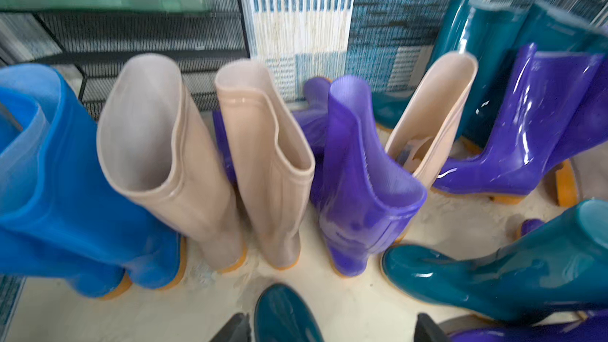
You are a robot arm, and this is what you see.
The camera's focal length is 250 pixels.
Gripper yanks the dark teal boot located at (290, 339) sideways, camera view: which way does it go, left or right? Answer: right
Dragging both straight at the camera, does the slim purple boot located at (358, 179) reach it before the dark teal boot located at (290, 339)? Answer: yes
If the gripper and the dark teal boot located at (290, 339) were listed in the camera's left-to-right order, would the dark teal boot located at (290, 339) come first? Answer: yes
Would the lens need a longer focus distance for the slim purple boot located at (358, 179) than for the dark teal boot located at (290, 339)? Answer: no
